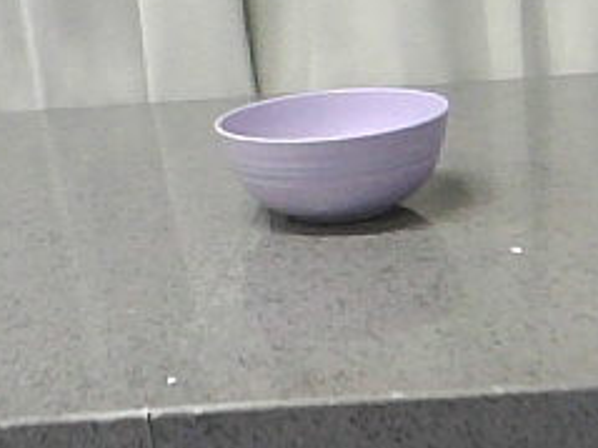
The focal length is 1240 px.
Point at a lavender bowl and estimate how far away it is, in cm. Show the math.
Position in the image: (324, 156)
Edges: (228, 155), (439, 155)
Apparent size = 439 − 228 = 211 px
Physical size ≈ 11.5 cm
Depth = focal length × physical size ÷ apparent size = 1240 × 11.5 ÷ 211 = 67.6 cm
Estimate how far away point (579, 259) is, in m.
0.613
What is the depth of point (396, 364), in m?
0.508
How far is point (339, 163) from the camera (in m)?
0.652
